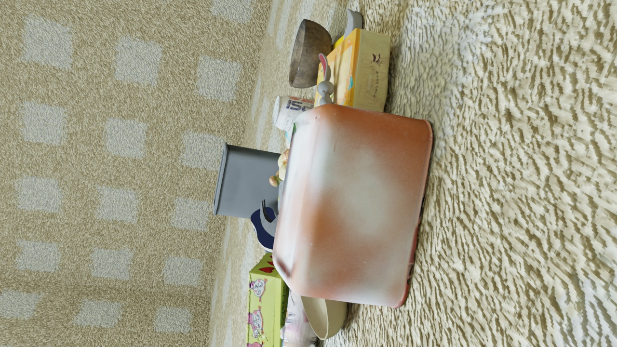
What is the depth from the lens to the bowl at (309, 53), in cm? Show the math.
Edges: (315, 22), (299, 88)
True size parallel to the image plane ≈ 16.4 cm
Apparent size = √((315 - 299)² + (88 - 22)²) = 68 px
Focal length ≈ 440 px
Distance = focal length · true size / apparent size = 440 · 16.4 / 68 = 106.1 cm
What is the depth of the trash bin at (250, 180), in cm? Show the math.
Edges: (246, 147), (246, 218)
True size parallel to the image plane ≈ 19.6 cm
Apparent size = 218 - 147 = 71 px
Distance = focal length · true size / apparent size = 440 · 19.6 / 71 = 121.5 cm
